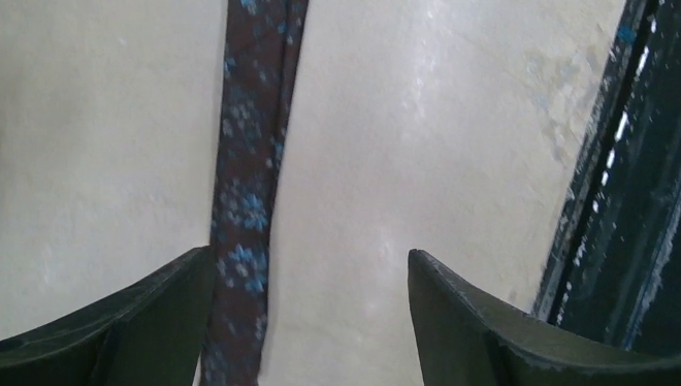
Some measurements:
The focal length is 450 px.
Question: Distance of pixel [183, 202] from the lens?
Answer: The camera is 0.259 meters from pixel [183, 202].

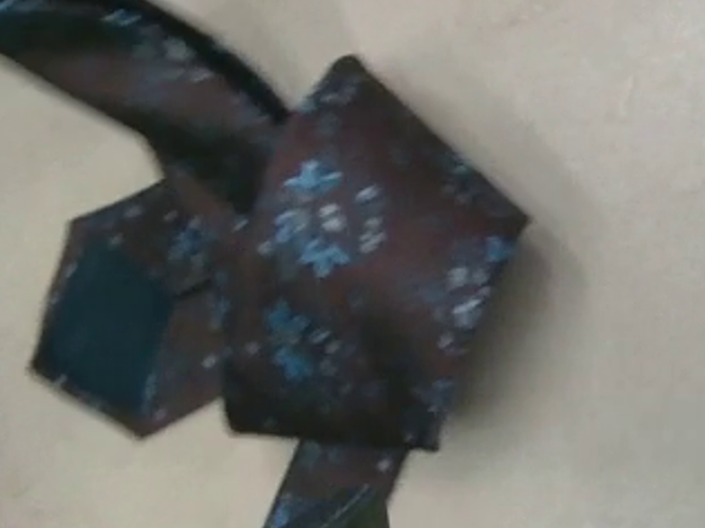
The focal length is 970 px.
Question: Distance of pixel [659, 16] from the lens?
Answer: The camera is 0.261 meters from pixel [659, 16].

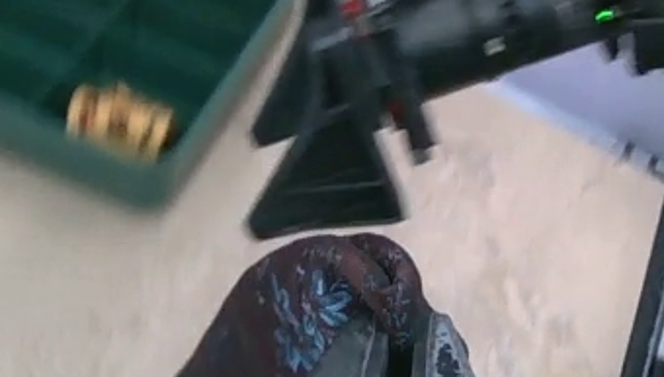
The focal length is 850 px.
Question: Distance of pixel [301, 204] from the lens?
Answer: The camera is 0.411 meters from pixel [301, 204].

